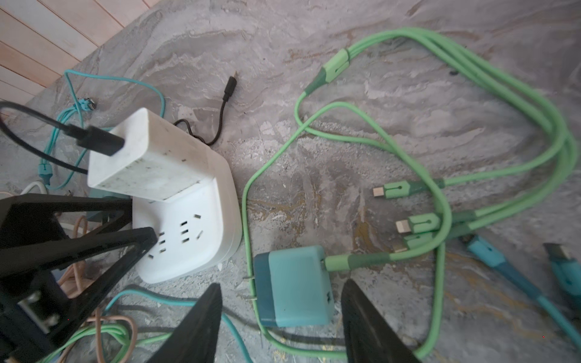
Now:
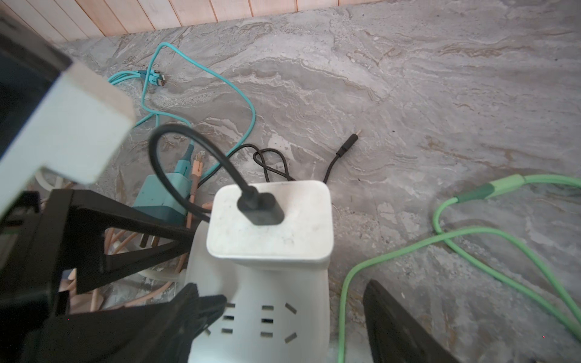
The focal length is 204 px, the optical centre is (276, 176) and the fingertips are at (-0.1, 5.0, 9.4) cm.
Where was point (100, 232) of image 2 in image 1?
[49, 217]
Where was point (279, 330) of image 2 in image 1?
[192, 233]
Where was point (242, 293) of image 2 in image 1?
[167, 222]
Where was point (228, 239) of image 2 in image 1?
[98, 173]
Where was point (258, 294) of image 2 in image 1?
[176, 218]
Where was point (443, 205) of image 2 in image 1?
[297, 102]
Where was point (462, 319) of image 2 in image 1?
[325, 183]
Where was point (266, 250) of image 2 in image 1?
[116, 167]
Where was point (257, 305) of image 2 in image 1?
[177, 226]
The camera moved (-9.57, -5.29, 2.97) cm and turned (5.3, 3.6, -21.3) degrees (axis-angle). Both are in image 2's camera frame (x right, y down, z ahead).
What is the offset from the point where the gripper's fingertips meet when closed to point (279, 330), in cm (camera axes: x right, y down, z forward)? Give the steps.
Match in image 1: (192, 233)
Lens distortion: small
Corrected for the turn = (192, 233) rotated by (-5.3, -3.6, 21.3) degrees = (155, 216)
Disparity in x = 155 − 279 = -124 px
Pixels from centre = 155 − 276 = -121 px
Depth = (focal length × move right − pixels from centre × move ahead) ÷ disparity = (204 × (-9.57) − (-121) × 2.97) ÷ (-124) = (-1952.28 − (-359.37)) ÷ (-124) = -1592.91 ÷ (-124) = 12.8 cm
Right of the camera ≈ 0.2 cm
Down from the camera ≈ 9.0 cm
From the fingertips = (right, down, depth) − fingertips = (0.2, 9.0, 12.8) − (-0.1, 5.0, 9.4) = (0.3, 4.0, 3.4) cm
Would the fingertips close on that exact spot? no
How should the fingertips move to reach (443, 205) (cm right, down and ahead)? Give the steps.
Match in image 1: (297, 102)
Lens distortion: small
Corrected for the turn = (297, 102) rotated by (-5.3, -3.6, 21.3) degrees = (305, 133)
Disparity in x = 305 − 443 = -138 px
Pixels from centre = 305 − 276 = 29 px
Depth = (focal length × move right − pixels from centre × move ahead) ÷ disparity = (204 × (-9.57) − 29 × 2.97) ÷ (-138) = (-1952.28 − 86.13) ÷ (-138) = -2038.41 ÷ (-138) = 14.8 cm
Right of the camera = (x − centre x) × depth ÷ focal length = (443 − 276) × 14.8 ÷ 204 = 12.1 cm
Down from the camera = (y − centre y) × depth ÷ focal length = (205 − 176) × 14.8 ÷ 204 = 2.1 cm
From the fingertips = (right, down, depth) − fingertips = (12.1, 2.1, 14.8) − (-0.1, 5.0, 9.4) = (12.2, -2.9, 5.4) cm
Would the fingertips close on that exact spot? no
